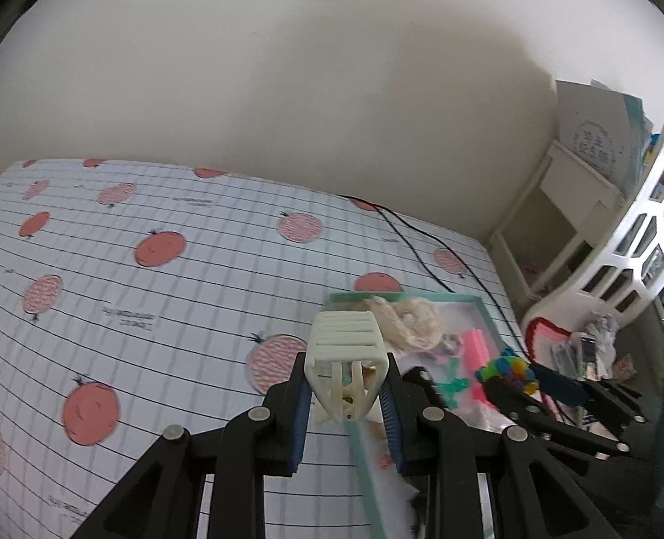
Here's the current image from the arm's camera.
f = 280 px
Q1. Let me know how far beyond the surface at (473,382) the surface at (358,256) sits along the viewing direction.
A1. about 11.0 cm

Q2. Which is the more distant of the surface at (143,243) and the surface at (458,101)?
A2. the surface at (458,101)

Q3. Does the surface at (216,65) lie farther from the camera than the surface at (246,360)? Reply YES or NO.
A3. YES

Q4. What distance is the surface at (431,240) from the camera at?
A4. about 48.6 cm

